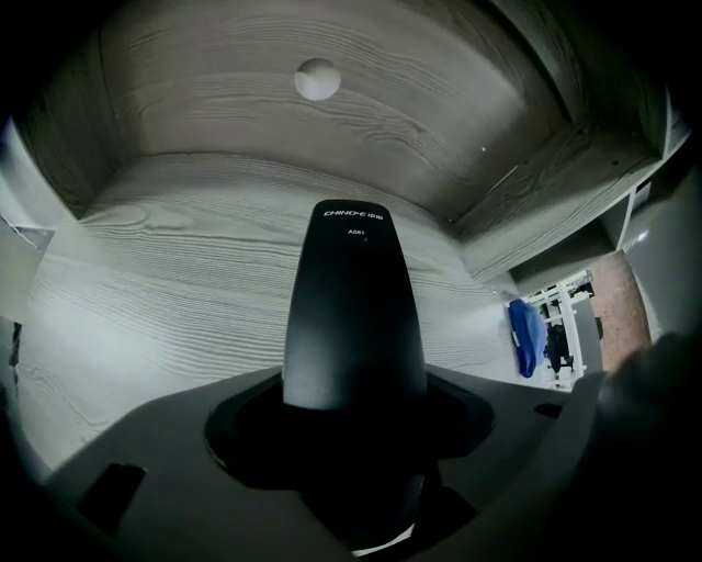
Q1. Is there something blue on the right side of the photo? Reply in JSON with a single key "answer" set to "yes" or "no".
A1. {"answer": "yes"}

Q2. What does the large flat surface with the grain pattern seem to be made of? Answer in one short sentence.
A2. It seems to be made of wood or a wood-look board.

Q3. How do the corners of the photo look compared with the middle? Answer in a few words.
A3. Much darker, nearly black.

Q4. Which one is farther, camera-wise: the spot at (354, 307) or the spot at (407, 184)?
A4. The spot at (407, 184)

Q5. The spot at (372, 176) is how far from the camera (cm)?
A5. 21.6cm

